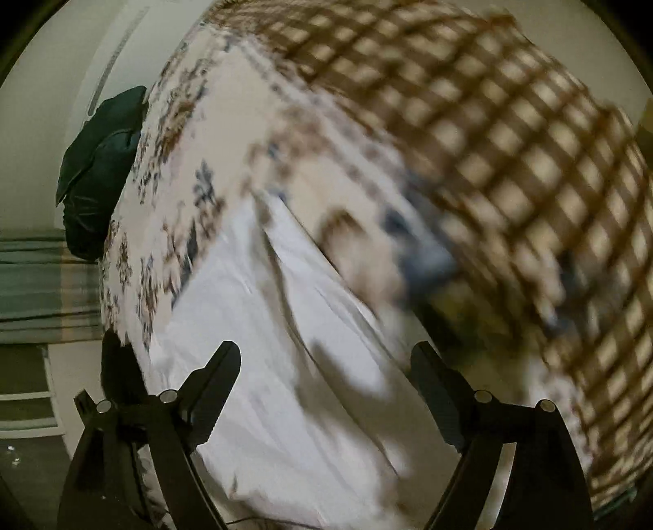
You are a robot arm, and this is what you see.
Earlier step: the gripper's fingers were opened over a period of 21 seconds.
Q1. Looking at this photo, would you say the point at (538,312) is nearer to the camera than the point at (274,158)?
A1. Yes

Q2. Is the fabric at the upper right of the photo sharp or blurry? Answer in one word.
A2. Blurry

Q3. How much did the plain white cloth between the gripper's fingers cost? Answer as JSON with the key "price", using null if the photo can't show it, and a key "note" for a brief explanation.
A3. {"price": null, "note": "I can't tell the cost of the cloth from the photo."}

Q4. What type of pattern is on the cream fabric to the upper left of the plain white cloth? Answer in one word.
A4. Floral

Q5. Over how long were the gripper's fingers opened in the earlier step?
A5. They were opened over 21 seconds.

